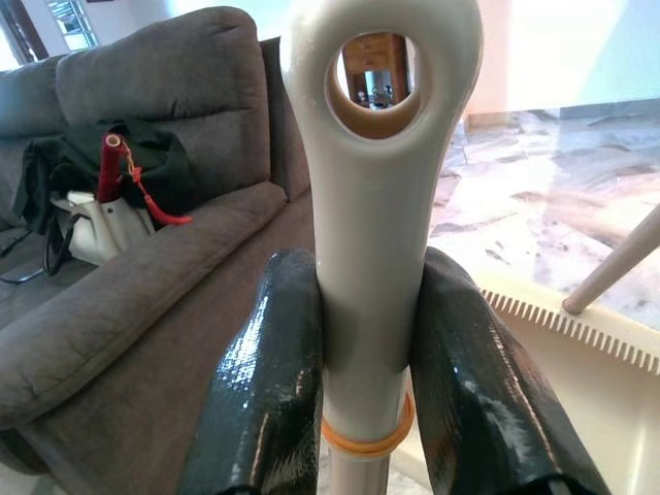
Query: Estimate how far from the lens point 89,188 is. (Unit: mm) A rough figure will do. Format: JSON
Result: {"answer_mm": 914}
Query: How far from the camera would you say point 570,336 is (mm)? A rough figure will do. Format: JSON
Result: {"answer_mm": 327}
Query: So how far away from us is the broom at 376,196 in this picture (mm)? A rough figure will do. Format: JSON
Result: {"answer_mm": 65}
